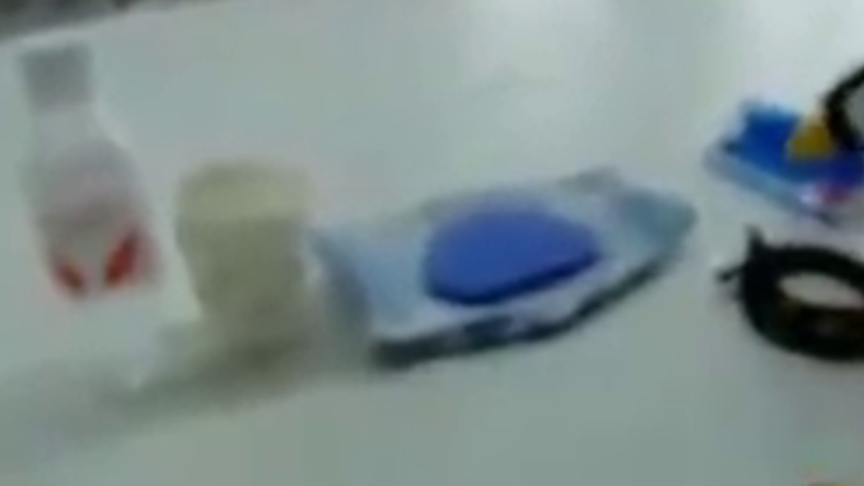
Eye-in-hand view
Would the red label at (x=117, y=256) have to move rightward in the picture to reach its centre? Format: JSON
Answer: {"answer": "yes"}
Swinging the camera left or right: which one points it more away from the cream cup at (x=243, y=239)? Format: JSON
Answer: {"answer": "right"}
